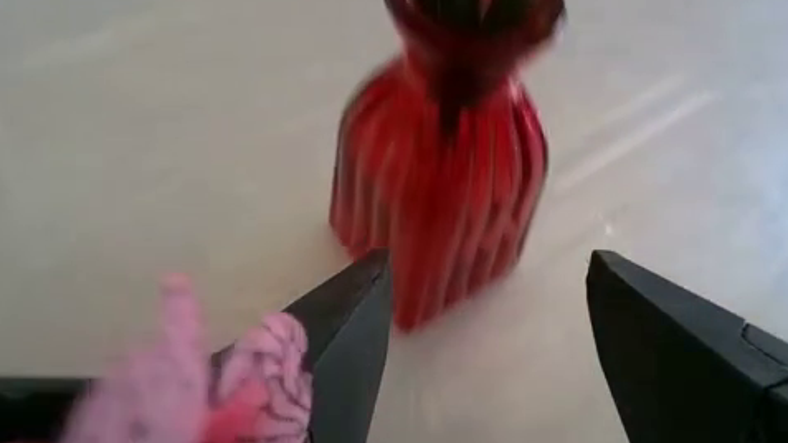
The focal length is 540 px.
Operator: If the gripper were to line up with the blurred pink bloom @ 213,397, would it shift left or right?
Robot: From what I can see, left.
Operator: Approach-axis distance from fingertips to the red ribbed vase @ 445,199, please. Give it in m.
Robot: 0.03 metres.
